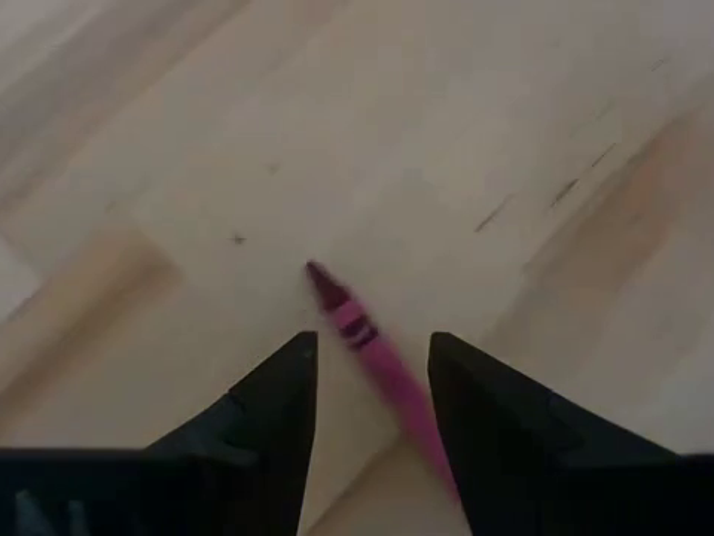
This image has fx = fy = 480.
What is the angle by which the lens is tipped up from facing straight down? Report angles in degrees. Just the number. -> 11
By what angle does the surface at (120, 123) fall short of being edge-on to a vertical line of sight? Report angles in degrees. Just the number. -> 90
